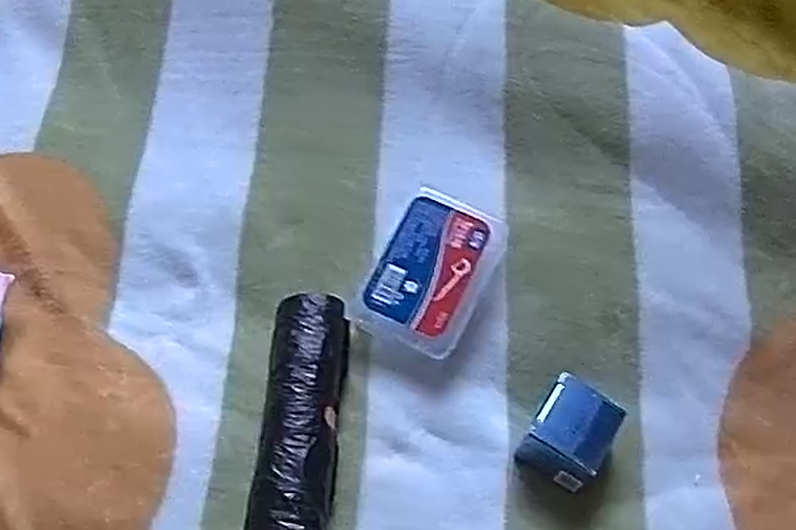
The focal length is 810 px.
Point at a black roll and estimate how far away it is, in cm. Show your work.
Pixel: (294, 447)
Edges: (258, 445), (338, 457)
Apparent size = √((338 - 258)² + (457 - 445)²) = 81 px
True size ≈ 3.7 cm
Depth = focal length × true size / apparent size = 810 × 3.7 / 81 = 37.0 cm
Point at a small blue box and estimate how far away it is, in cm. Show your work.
Pixel: (572, 430)
Edges: (549, 478), (599, 391)
Apparent size = √((599 - 549)² + (478 - 391)²) = 100 px
True size ≈ 4.7 cm
Depth = focal length × true size / apparent size = 810 × 4.7 / 100 = 38.1 cm
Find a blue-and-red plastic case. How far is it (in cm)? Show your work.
Pixel: (433, 274)
Edges: (382, 252), (479, 300)
Apparent size = √((479 - 382)² + (300 - 252)²) = 108 px
True size ≈ 5.3 cm
Depth = focal length × true size / apparent size = 810 × 5.3 / 108 = 39.8 cm
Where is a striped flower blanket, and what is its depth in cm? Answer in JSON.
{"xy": [544, 7], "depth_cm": 42.5}
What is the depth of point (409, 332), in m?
0.381
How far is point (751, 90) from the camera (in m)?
0.395
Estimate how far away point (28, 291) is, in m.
0.429
